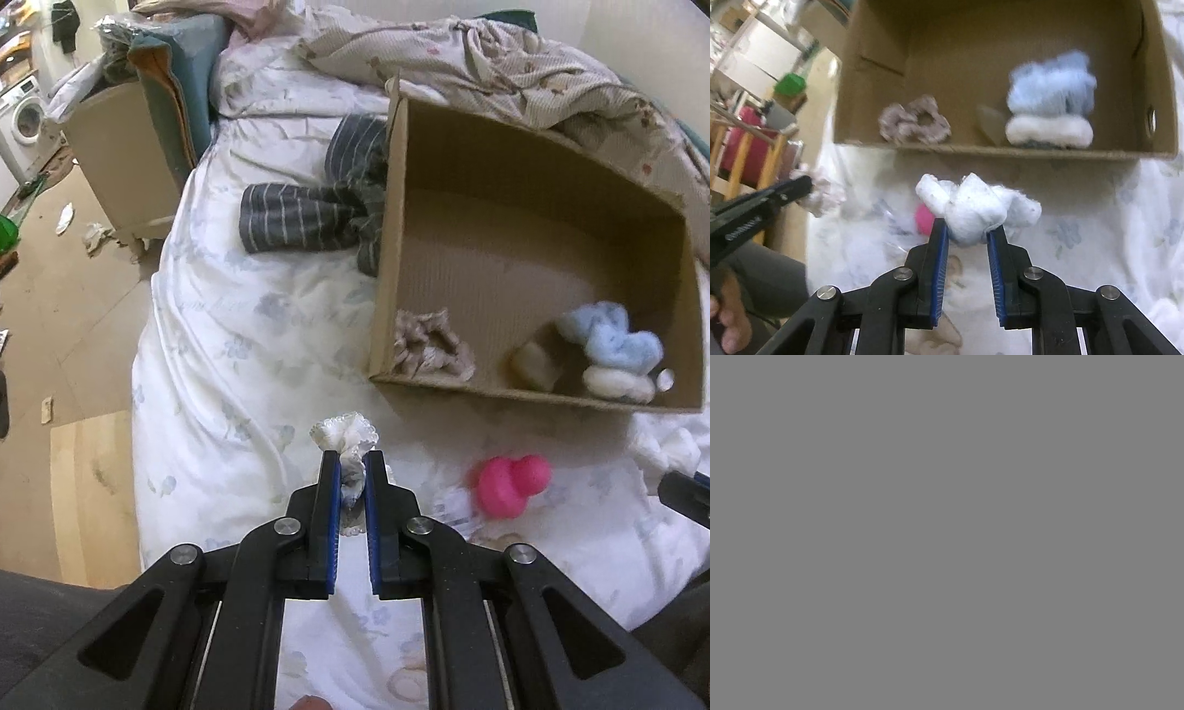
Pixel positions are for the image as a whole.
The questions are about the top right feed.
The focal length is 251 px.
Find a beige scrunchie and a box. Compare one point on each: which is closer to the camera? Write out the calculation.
Beige scrunchie: at (913, 124), depth ≈ 27.4 cm
Box: at (1011, 152), depth ≈ 15.1 cm
Compare the depths: 15.1 < 27.4
Closer: box
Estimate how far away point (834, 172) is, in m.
0.34
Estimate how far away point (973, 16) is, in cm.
26.8
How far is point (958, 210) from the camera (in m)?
0.12
